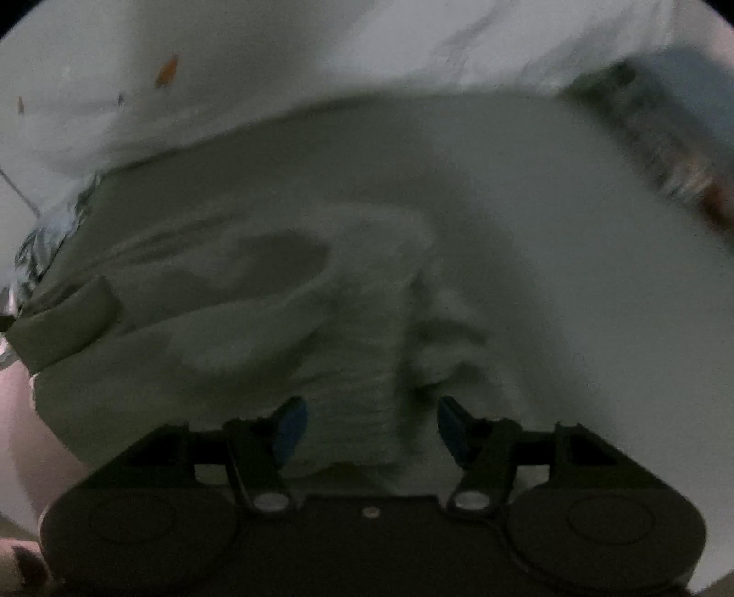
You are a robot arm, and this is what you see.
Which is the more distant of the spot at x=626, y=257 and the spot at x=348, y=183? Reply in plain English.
The spot at x=348, y=183 sits farther back.

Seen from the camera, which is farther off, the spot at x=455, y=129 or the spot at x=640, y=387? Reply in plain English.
The spot at x=455, y=129 is farther.

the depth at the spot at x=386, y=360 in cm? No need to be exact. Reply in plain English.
That's 22 cm.

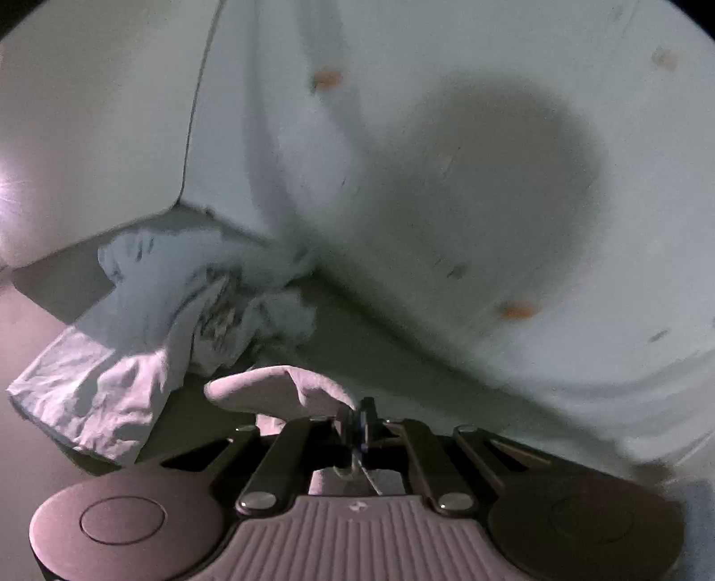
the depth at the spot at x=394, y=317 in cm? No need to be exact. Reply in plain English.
That's 54 cm.

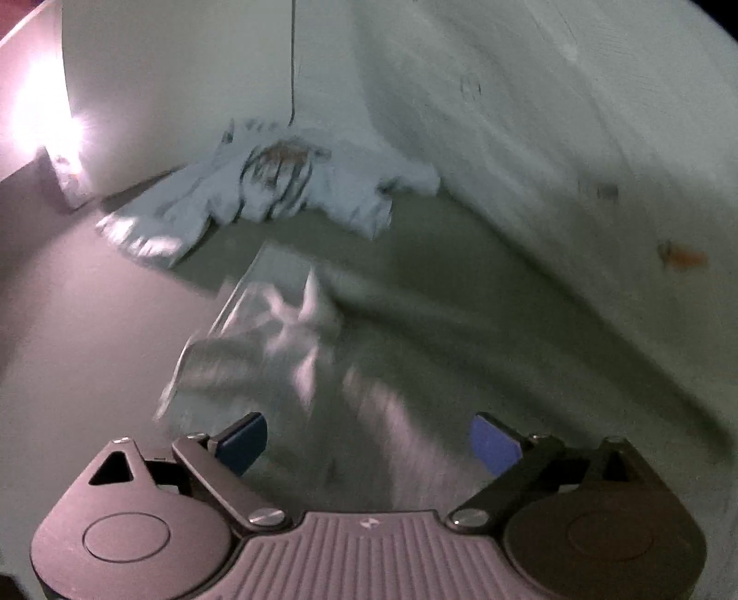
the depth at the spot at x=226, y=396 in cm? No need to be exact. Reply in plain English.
That's 23 cm.

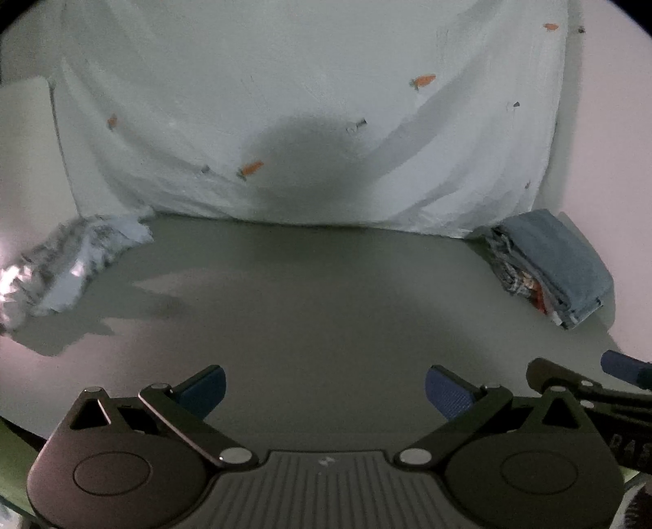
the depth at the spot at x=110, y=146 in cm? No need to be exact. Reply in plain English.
That's 66 cm.

